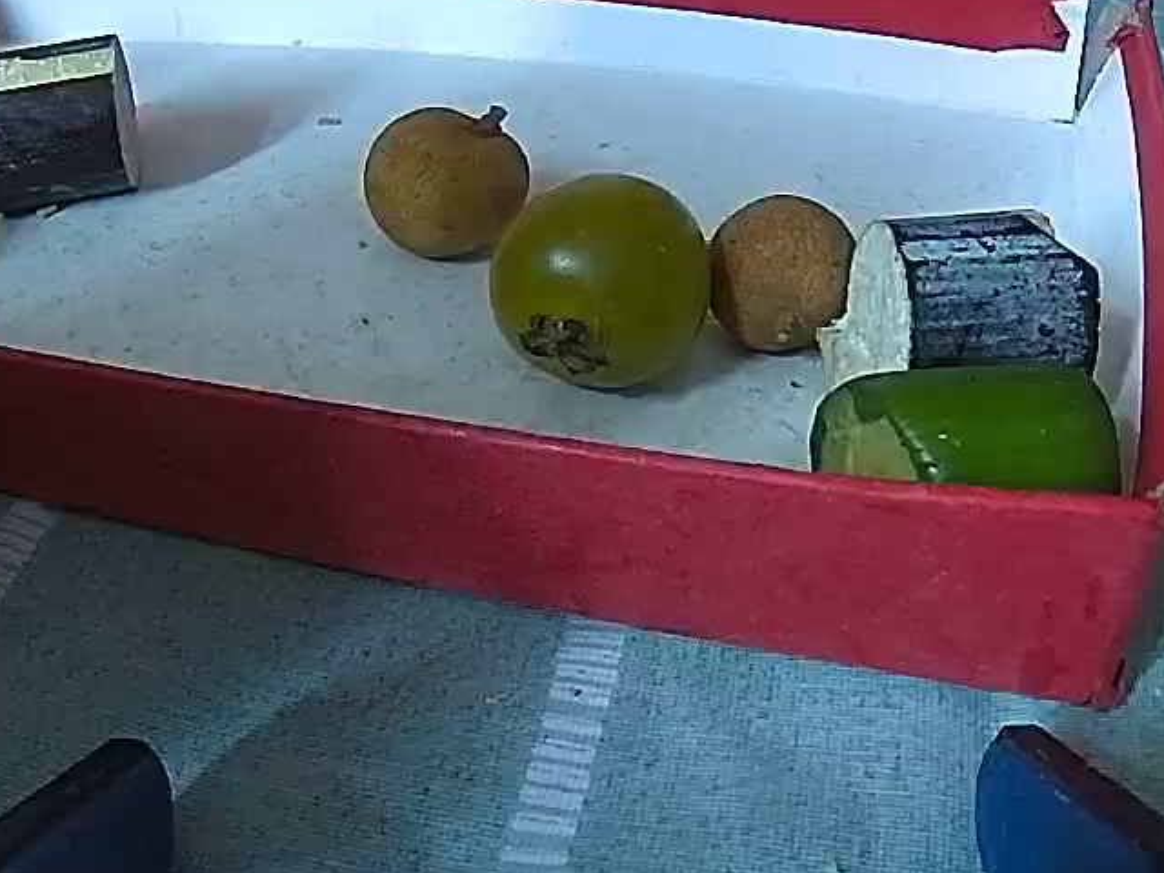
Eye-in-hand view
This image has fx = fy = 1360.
Which direction of camera yaw, right or left, would take the red tray at pixel [928, 581] farther from the middle of the image?
Left.
Which border of the image, right or left, is farther from the red tray at pixel [928, 581]?
Left.
